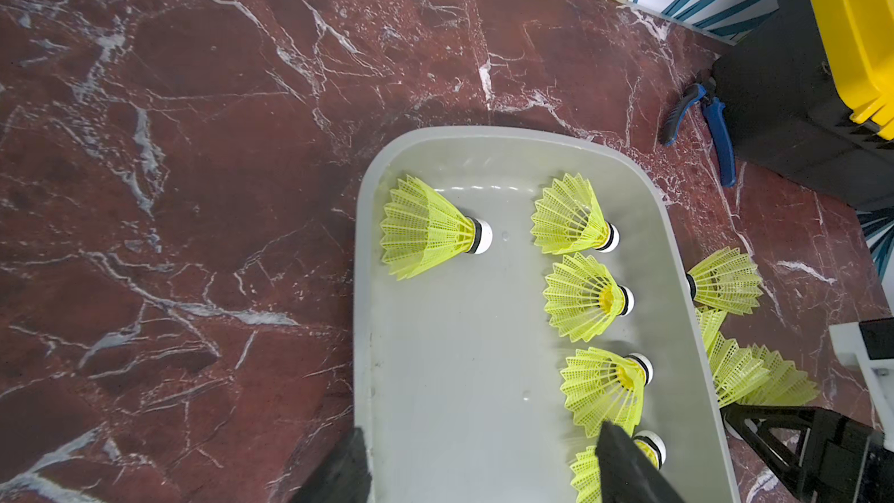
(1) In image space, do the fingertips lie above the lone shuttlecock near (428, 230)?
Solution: no
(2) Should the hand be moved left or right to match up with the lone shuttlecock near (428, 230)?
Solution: left
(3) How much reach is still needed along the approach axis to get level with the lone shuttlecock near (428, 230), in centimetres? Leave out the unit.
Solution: 14.9
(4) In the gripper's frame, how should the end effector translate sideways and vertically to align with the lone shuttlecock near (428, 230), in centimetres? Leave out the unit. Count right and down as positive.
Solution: (-3.4, 2.3)
